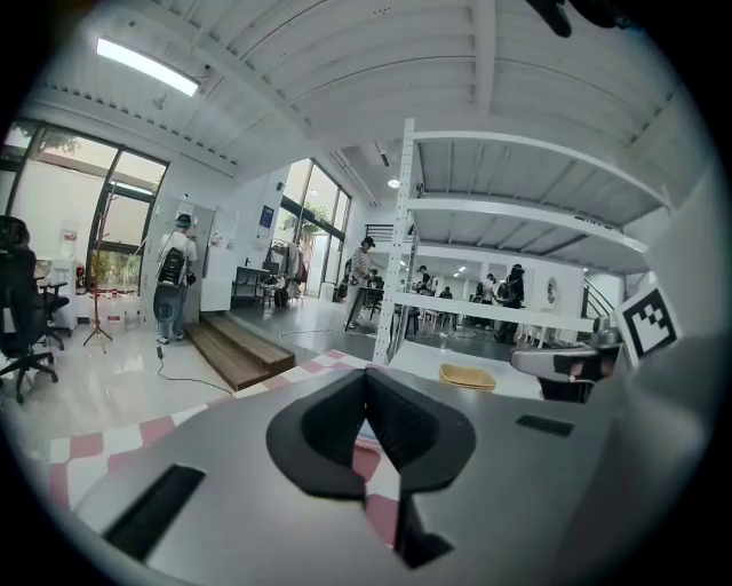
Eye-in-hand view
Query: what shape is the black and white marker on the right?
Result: The marker is square.
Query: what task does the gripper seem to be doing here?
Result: handling tableware on a table
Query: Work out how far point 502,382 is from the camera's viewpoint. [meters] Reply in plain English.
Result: It's about 0.70 m away.
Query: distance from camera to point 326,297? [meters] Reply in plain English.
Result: 5.99 m from the camera.
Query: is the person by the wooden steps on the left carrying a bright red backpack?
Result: No, the backpack on that person is black.
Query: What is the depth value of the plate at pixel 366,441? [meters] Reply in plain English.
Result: 0.23 m.
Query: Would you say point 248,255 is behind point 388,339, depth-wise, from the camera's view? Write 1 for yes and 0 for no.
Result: 1
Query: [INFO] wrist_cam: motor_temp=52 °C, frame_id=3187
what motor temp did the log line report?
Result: The log reports a motor temp of 52 °C.
